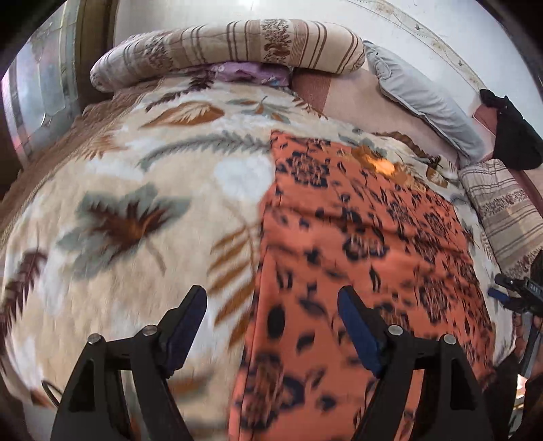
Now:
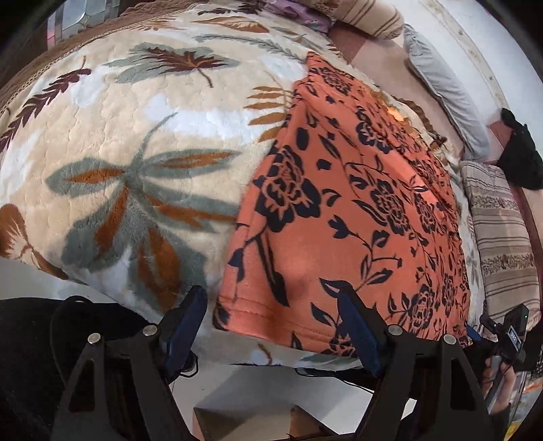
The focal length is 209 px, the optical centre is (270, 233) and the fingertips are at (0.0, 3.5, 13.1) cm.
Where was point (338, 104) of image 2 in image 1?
[315, 225]
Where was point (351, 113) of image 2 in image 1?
[335, 224]
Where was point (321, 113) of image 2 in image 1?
[297, 251]
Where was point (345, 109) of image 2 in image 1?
[327, 224]
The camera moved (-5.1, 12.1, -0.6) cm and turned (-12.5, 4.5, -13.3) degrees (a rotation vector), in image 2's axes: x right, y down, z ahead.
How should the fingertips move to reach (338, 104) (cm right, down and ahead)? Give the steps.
Same point in image 1: (315, 225)
Lens distortion: too large to triangulate
Depth ≈ 22.3 cm
Right of the camera ≈ 8.7 cm
Down from the camera ≈ -16.7 cm
Offset = (right, down, depth) - fingertips = (8.7, -16.7, 22.3) - (0.0, 3.5, 13.1) = (8.7, -20.2, 9.2) cm
If I closed now, would that point be between the fingertips? no
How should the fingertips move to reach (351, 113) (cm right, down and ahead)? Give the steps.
Same point in image 1: (335, 224)
Lens distortion: too large to triangulate
Depth ≈ 22.7 cm
Right of the camera ≈ 10.6 cm
Down from the camera ≈ -15.8 cm
Offset = (right, down, depth) - fingertips = (10.6, -15.8, 22.7) - (0.0, 3.5, 13.1) = (10.6, -19.3, 9.6) cm
If I closed now, would that point be between the fingertips? no
